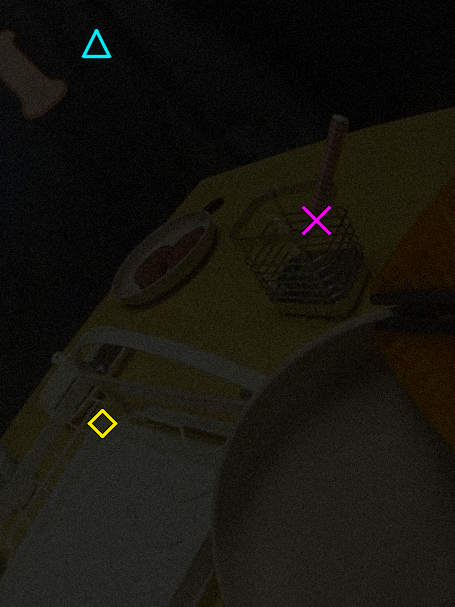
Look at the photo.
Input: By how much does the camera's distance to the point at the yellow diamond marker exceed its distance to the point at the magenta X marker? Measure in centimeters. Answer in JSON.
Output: {"result_cm": 10.2}
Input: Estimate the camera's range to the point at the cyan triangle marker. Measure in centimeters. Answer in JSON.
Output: {"result_cm": 99.3}
